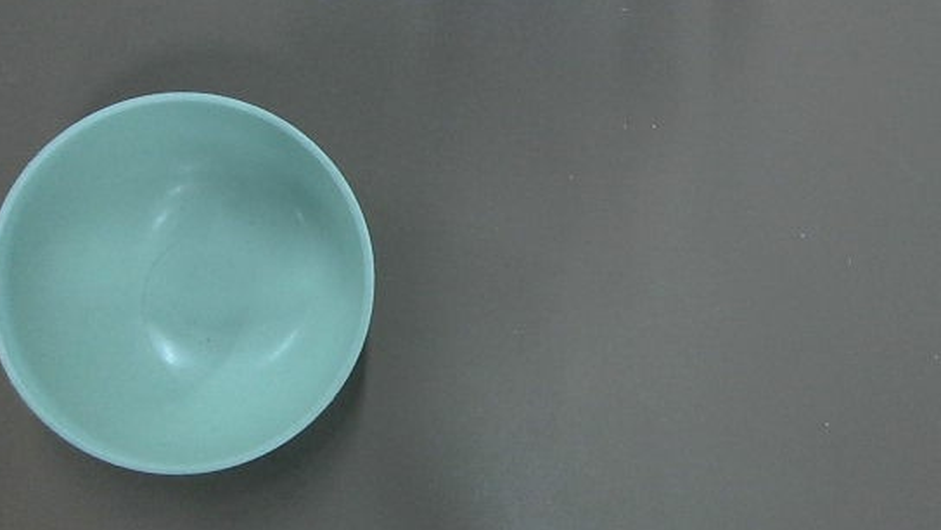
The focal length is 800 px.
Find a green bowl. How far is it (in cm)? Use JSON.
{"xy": [177, 276], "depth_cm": 33.1}
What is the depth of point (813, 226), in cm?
35.6
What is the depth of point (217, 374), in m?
0.33
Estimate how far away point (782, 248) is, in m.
0.35
